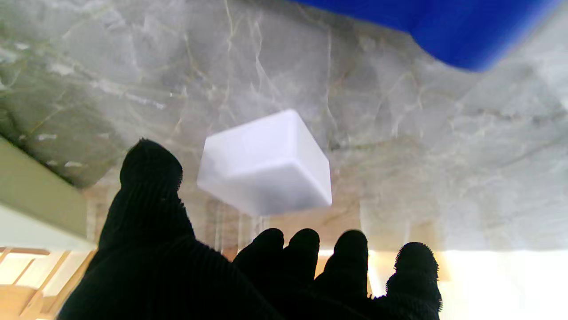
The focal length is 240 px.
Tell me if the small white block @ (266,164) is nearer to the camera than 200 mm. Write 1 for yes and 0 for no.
1
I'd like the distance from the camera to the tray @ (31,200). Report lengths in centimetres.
14.5 cm
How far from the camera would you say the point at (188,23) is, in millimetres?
84 mm
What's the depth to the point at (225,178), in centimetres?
12.0 cm
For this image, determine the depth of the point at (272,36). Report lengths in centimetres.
8.7 cm
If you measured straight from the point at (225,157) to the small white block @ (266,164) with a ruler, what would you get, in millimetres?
25 mm
